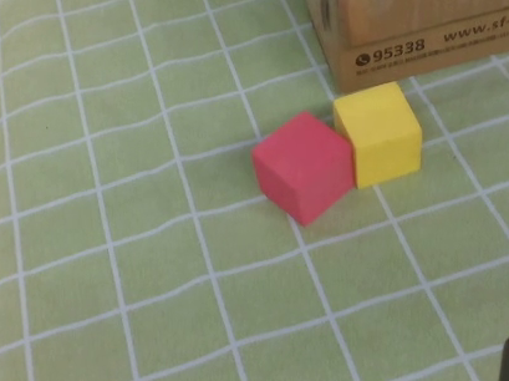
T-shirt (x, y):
not in this picture
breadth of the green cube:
not visible
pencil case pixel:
not in the image
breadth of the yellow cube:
1.5 inches
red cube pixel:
(303, 168)
